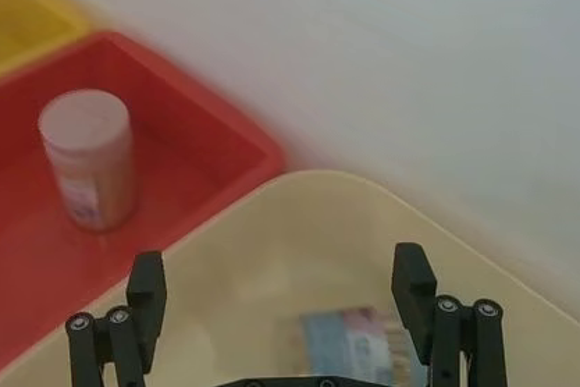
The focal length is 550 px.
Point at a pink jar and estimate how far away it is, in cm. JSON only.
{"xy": [85, 123], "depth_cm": 30.6}
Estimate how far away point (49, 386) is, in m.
0.235
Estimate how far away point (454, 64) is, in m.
0.249
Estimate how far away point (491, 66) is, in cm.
23.7
